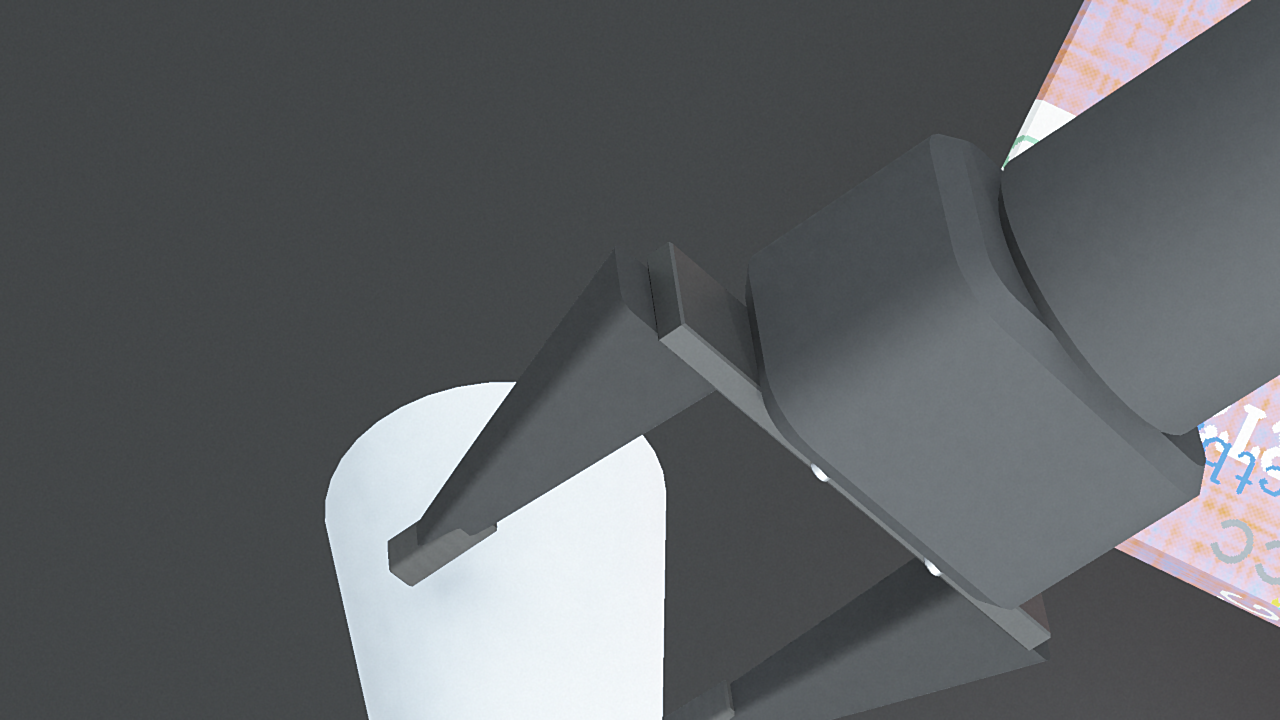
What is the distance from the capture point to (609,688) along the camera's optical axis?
762mm

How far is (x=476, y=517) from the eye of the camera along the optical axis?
75.7 cm

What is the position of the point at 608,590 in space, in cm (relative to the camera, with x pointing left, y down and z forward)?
(0.6, 4.3, 77.8)

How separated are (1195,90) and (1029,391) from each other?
0.060 meters

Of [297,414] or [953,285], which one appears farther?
[297,414]

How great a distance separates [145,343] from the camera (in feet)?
6.798

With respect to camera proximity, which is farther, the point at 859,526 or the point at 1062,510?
the point at 859,526

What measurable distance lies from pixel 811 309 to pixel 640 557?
0.279ft

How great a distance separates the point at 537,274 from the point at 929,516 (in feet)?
4.401

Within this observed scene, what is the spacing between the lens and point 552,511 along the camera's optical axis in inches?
30.86

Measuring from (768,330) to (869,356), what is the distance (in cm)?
2.5

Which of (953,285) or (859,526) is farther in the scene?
(859,526)

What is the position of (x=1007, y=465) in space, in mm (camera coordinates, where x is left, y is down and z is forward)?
(-65, 19, 733)

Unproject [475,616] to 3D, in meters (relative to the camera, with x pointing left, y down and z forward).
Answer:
(0.030, 0.048, 0.767)

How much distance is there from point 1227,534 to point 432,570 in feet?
1.275

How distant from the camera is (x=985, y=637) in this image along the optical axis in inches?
30.98

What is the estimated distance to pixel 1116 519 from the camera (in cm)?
74.5

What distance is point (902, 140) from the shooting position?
2086 mm

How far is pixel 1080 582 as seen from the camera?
204.0 centimetres

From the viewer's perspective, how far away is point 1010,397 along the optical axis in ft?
2.369

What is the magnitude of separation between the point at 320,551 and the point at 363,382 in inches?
3.45
